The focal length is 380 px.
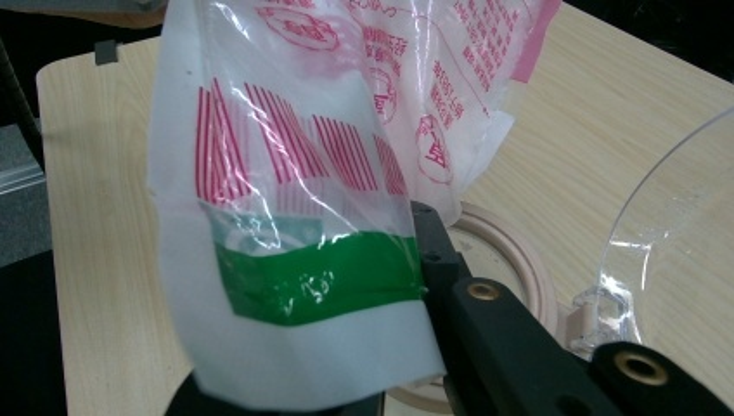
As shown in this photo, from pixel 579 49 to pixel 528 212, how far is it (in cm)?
25.9

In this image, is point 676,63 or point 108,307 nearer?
point 108,307

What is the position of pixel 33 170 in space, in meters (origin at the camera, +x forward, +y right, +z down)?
(1.223, -1.090, -0.121)

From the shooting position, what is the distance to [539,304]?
13.2 centimetres

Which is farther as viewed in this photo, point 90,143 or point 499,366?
point 90,143

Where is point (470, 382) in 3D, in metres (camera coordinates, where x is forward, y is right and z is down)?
(0.066, 0.018, 0.031)

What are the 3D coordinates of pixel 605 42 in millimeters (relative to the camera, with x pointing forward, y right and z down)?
(427, 273, -189)

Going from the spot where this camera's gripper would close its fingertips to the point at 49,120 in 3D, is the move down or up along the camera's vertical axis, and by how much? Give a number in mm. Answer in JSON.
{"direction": "up", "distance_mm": 84}

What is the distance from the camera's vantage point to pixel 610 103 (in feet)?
1.167

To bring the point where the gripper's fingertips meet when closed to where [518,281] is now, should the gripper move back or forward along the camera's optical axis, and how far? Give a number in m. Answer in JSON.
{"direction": "forward", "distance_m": 0.029}

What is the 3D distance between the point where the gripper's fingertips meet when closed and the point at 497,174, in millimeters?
210

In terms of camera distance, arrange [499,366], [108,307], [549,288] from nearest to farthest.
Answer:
1. [499,366]
2. [549,288]
3. [108,307]

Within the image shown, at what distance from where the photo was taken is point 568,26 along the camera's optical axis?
0.448 m

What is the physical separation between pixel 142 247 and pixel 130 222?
0.026 m

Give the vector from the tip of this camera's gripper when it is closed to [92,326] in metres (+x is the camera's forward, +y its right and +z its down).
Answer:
(0.106, -0.169, 0.063)

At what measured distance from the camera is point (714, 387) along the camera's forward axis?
0.202 m

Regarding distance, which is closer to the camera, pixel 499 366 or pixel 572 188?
pixel 499 366

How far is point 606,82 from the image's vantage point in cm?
37.7

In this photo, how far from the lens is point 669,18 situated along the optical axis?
1.551m

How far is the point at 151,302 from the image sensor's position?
228 millimetres

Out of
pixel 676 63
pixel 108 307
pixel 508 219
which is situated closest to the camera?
pixel 108 307

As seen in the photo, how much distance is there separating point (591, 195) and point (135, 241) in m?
0.331

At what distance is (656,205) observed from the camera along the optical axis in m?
0.113

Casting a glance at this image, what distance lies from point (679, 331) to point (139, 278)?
33.1cm

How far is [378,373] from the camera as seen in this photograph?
60 millimetres

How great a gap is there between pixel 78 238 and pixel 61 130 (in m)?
0.129

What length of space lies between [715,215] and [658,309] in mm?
104
